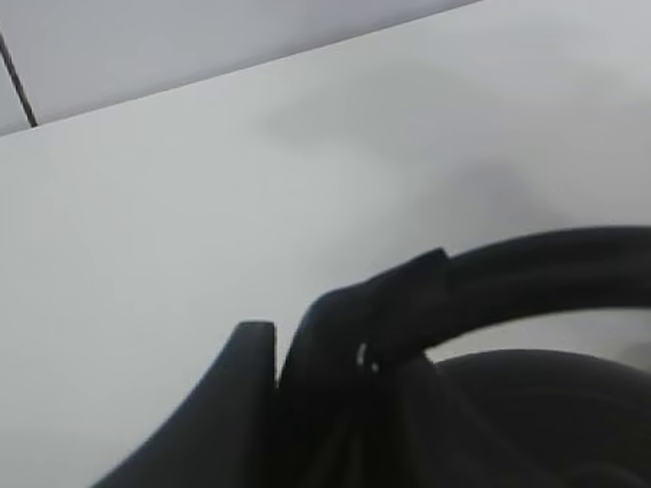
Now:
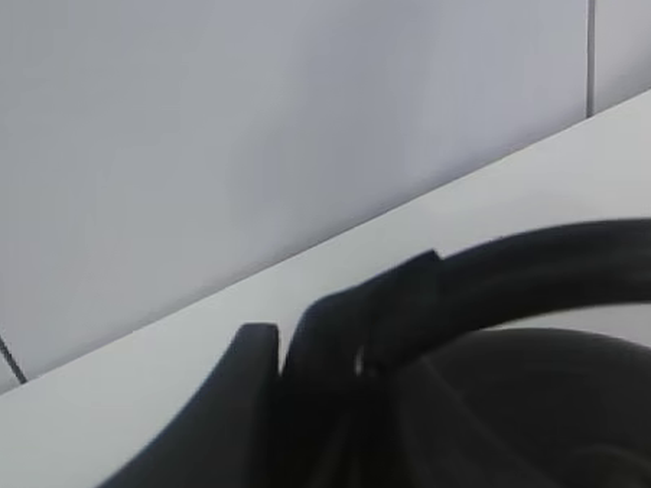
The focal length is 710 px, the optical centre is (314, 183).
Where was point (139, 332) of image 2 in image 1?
[144, 98]
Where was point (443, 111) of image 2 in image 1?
out of view
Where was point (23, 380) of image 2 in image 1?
[33, 122]
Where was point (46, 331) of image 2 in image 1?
[57, 77]
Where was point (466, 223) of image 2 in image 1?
[468, 41]
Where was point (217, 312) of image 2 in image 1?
[220, 89]
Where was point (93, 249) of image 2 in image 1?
[110, 0]
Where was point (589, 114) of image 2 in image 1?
out of view
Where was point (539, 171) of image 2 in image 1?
[544, 6]
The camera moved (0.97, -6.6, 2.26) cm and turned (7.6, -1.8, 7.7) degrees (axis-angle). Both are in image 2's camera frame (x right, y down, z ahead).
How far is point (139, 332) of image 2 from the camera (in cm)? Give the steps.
In image 1: (144, 98)
Lens distortion: small
Without the rotation = (144, 98) rotated by (-7.6, 1.8, -7.7) degrees = (165, 214)
Shift in y = 214 - 332 = -118 px
Pixels from centre = 214 - 183 = 31 px
Depth = (focal length * move down - pixels from centre * move ahead) / shift = (710 * (-6.6) - 31 * 2.26) / (-118) = (-4686 - 70.06) / (-118) = -4756.06 / (-118) = 40.3 cm
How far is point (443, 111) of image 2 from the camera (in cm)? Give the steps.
In image 1: out of view, so can't triangulate
Depth by eye: about 44.8 cm
